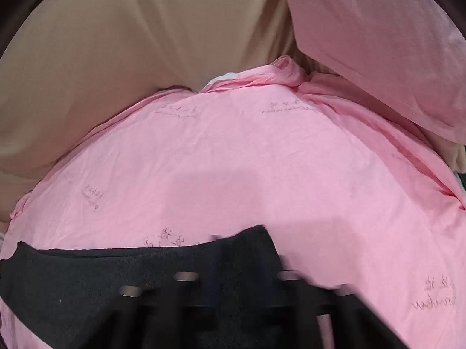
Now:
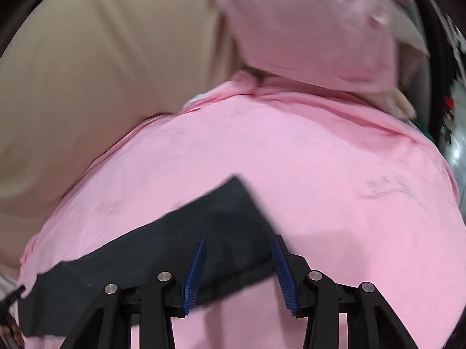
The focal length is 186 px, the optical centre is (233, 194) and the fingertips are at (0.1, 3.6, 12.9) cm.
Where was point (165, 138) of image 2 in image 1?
[177, 119]
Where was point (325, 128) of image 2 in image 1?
[377, 160]
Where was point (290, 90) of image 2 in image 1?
[347, 97]
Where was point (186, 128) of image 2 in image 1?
[205, 112]
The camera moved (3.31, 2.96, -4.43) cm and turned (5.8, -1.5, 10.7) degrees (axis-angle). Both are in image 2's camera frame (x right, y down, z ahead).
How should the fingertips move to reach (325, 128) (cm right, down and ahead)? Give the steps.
In image 1: (377, 160)
Lens distortion: too large to triangulate
Estimated depth ≈ 17.9 cm
Right of the camera ≈ 10.2 cm
Down from the camera ≈ -7.4 cm
From the fingertips = (right, down, depth) − fingertips = (10.2, -7.4, 17.9) − (0.1, 3.6, 12.9) = (10.1, -11.0, 5.0) cm
Would the fingertips close on that exact spot? no
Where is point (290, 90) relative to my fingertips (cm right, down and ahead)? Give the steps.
In image 1: (347, 97)
Lens distortion: too large to triangulate
Estimated depth ≈ 25.5 cm
Right of the camera ≈ 9.3 cm
Down from the camera ≈ -16.9 cm
From the fingertips = (right, down, depth) − fingertips = (9.3, -16.9, 25.5) − (0.1, 3.6, 12.9) = (9.2, -20.5, 12.6) cm
Would the fingertips close on that exact spot? no
